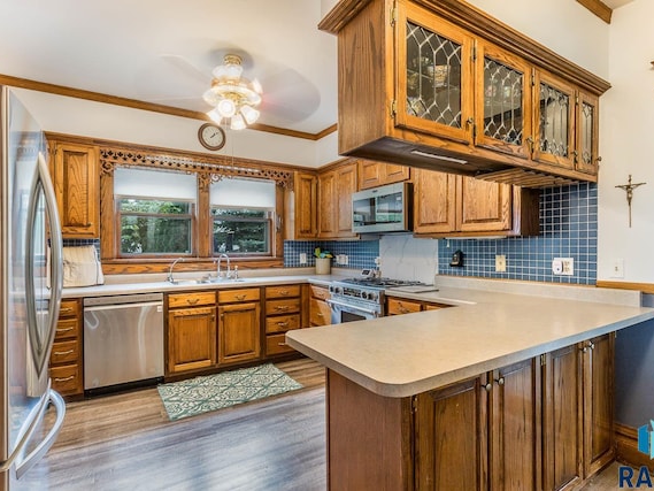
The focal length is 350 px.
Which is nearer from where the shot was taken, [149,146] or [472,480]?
[472,480]

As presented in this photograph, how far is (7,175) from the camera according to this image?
3.33ft

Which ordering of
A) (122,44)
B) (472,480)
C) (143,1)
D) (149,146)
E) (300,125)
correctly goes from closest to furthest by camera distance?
(472,480), (143,1), (122,44), (149,146), (300,125)

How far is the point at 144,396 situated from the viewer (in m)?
3.09

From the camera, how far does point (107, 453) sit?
2.21m

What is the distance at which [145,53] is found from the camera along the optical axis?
267cm

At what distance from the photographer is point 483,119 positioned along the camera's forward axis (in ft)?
5.42

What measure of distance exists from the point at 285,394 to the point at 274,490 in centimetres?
121

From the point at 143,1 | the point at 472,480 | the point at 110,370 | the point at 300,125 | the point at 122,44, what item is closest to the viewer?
the point at 472,480

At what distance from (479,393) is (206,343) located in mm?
2914

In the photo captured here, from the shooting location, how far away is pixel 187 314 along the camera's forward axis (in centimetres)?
346

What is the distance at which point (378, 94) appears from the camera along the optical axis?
4.49 feet

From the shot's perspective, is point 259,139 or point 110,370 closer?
point 110,370

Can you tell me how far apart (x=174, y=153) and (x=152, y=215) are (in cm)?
74

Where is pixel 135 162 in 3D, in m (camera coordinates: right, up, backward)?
(-2.03, 0.87, -3.67)

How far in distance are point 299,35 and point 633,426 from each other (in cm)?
332

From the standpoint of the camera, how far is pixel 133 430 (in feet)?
8.16

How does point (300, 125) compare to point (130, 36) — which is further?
point (300, 125)

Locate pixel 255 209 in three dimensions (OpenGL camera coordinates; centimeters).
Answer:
(-93, 46, -455)

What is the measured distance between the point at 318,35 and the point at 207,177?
223cm

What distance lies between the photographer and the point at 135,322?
318 cm

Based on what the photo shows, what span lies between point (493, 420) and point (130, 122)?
13.1 ft

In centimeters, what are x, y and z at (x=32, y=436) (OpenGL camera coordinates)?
(-100, -65, -118)
